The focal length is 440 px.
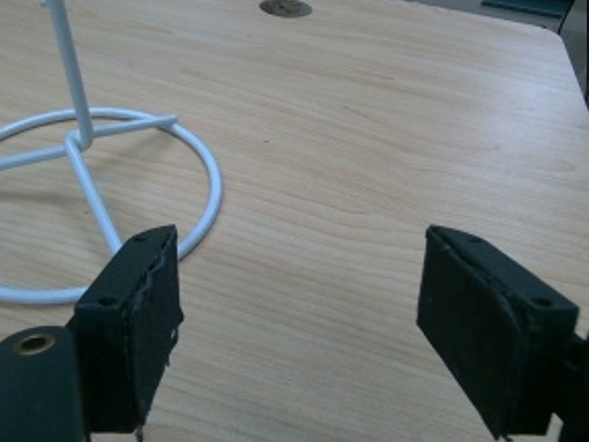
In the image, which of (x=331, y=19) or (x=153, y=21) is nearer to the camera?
(x=153, y=21)

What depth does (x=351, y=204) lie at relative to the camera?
0.727 feet

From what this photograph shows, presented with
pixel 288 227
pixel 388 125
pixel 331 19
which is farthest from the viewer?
pixel 331 19

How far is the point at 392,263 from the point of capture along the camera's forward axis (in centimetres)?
19.7

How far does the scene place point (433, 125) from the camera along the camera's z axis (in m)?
0.286

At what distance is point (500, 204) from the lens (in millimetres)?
236

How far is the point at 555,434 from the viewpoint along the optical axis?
5.60 inches

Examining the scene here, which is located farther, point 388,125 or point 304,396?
point 388,125

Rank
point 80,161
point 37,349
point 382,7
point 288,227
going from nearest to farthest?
1. point 37,349
2. point 80,161
3. point 288,227
4. point 382,7

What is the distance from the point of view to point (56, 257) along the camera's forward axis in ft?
0.578

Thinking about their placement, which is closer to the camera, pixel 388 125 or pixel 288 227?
pixel 288 227

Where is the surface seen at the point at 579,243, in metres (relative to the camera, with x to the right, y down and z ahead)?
(0.136, 0.011, 0.222)

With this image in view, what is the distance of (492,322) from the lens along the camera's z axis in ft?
0.256

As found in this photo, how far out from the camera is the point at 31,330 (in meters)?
0.064

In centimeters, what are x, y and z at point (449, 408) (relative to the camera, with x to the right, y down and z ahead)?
(5.2, 6.3, 15.2)

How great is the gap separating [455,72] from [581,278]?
0.197 meters

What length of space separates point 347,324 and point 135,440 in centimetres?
8.4

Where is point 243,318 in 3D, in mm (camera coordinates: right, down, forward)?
(-20, 37, 167)

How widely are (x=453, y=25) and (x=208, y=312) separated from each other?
377 millimetres

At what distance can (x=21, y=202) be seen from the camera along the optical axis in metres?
0.196

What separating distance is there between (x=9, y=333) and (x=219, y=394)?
79mm

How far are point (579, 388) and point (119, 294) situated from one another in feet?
0.234

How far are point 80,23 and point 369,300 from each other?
1.050ft
